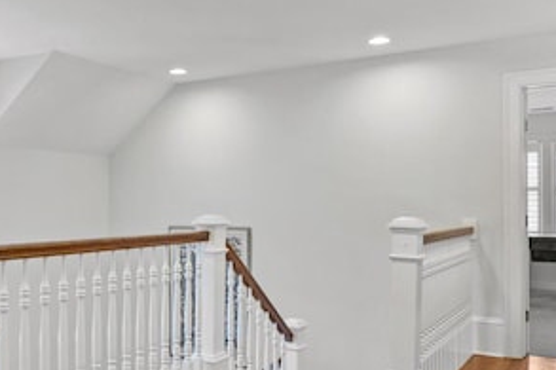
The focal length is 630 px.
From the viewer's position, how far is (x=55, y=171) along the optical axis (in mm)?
6421

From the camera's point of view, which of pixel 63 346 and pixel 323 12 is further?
pixel 323 12

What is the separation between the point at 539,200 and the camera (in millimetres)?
8990

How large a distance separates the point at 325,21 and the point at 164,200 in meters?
3.02

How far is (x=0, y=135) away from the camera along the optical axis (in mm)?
5710

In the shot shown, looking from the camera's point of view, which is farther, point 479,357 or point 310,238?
point 310,238

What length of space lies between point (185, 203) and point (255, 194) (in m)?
0.85

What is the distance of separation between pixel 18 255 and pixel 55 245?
0.75 feet

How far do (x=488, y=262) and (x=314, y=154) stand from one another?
5.94ft

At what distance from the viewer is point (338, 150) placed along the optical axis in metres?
5.99

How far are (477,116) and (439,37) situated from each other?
2.38 ft

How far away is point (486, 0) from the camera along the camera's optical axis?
14.1 feet

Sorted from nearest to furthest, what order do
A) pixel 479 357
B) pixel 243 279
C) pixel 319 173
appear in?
pixel 243 279, pixel 479 357, pixel 319 173

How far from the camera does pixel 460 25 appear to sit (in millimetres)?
4867

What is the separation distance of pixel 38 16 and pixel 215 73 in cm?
233

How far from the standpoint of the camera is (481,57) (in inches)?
212

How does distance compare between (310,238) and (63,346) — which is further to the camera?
(310,238)

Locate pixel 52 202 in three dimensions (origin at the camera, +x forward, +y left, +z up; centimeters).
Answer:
(635, 238, -18)

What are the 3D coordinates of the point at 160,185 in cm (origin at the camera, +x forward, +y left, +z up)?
(687, 132, 0)

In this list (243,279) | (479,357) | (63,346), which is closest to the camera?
(63,346)

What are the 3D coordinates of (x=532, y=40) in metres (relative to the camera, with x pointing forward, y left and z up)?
(5.20, -1.93, 1.12)

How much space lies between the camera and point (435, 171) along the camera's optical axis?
555cm

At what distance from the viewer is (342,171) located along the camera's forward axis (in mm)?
5978
